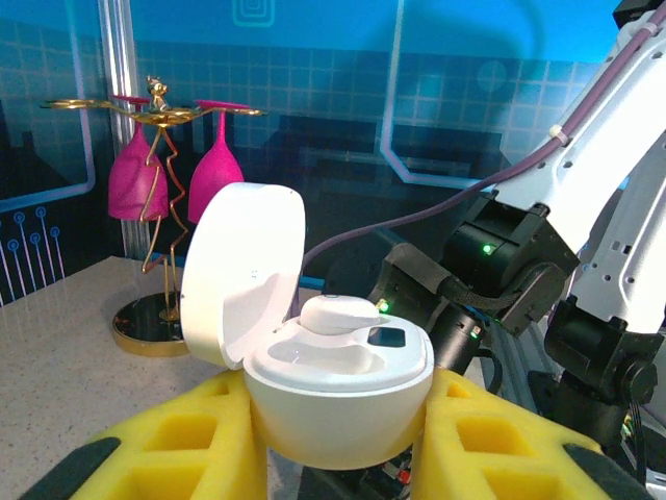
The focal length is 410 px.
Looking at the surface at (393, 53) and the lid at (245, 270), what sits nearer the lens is the lid at (245, 270).
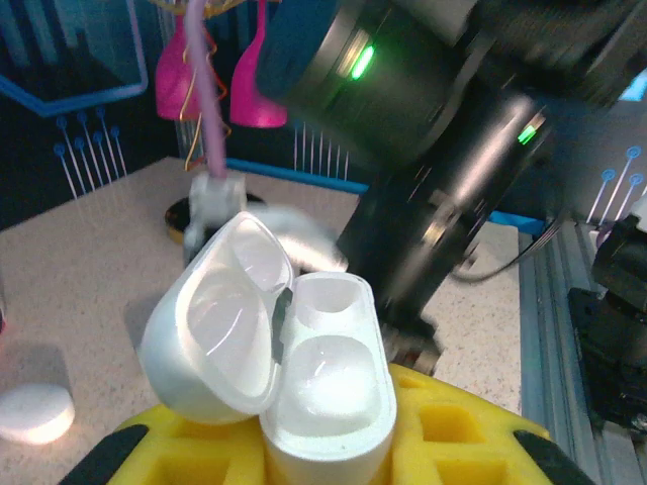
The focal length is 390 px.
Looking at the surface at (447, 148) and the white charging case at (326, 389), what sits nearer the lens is the white charging case at (326, 389).
